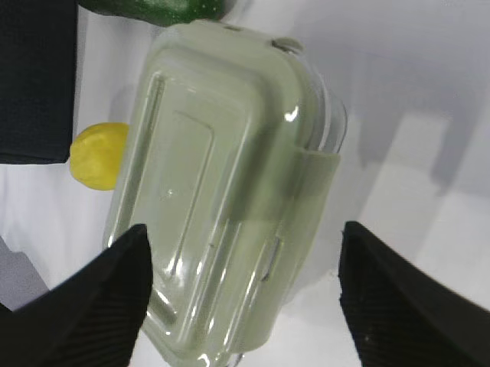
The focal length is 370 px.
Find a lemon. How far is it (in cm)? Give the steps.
Location: (97, 149)
Endpoints: (88, 186), (103, 123)
Size in the image = √((103 − 88)² + (186 − 123)²) = 65 px
True size ≈ 4.5 cm
Depth = focal length × true size ÷ size in the image = 370 × 4.5 ÷ 65 = 25.6 cm
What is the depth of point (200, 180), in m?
0.15
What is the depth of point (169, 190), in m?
0.17
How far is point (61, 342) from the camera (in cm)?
6.6
